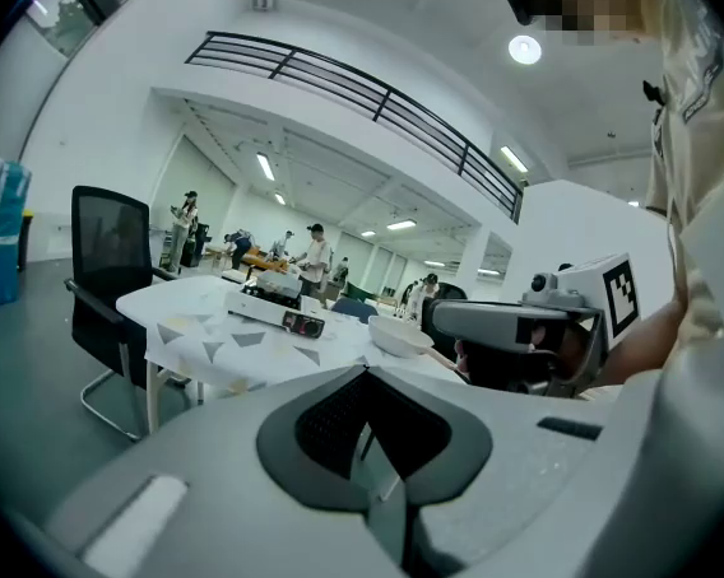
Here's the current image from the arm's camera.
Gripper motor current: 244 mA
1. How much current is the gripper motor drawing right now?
244 mA
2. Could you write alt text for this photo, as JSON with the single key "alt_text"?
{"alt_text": "Fisheye view from a gripper facing a cloth-covered table in a bright, high-ceilinged room with people working in the background"}
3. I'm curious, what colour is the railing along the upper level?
The railing is black.
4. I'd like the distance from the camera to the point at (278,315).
It's 2.0 ft away.
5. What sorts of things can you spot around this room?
I can see a table with a patterned cloth, a bowl, a boxy device, office chairs, several people, ceiling lights and a railing up above.
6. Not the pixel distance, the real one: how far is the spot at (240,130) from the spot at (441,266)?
~18.4 ft
